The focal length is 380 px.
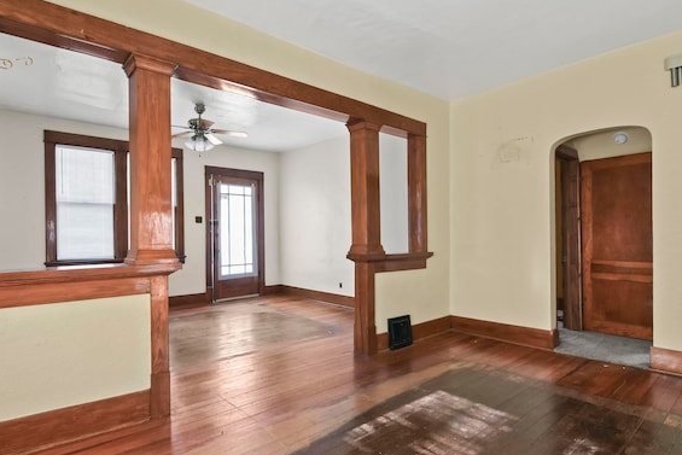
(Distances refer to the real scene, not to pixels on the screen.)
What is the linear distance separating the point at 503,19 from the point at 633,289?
10.8ft

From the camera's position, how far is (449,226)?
4.79 metres

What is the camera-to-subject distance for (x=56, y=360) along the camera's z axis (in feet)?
6.70

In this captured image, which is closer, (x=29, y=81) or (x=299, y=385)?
(x=299, y=385)

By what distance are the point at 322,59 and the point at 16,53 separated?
267cm

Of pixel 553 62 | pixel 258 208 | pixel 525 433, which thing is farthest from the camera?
pixel 258 208

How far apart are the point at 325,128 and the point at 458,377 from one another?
4.07m

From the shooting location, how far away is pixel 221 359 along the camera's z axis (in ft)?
11.8

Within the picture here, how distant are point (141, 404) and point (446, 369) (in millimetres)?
2419

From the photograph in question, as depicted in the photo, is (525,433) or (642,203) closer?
(525,433)

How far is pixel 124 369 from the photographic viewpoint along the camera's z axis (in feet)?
7.41

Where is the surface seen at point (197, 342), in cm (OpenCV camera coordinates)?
(-162, 130, 417)

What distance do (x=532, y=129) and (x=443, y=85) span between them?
106 centimetres

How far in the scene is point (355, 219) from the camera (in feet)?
12.9

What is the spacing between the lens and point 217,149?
6760 millimetres

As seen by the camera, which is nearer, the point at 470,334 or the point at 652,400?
the point at 652,400

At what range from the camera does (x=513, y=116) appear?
4.27 metres

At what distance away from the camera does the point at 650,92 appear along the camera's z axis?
3.42 metres

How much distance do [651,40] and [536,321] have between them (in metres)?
2.74

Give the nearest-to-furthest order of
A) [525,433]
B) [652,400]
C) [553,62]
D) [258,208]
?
[525,433] < [652,400] < [553,62] < [258,208]

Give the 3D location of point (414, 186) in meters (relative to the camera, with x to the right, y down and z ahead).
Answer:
(0.85, -0.47, 4.44)

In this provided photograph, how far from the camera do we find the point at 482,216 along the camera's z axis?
4.51 metres

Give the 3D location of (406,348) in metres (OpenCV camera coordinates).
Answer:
(0.68, 1.27, 3.98)
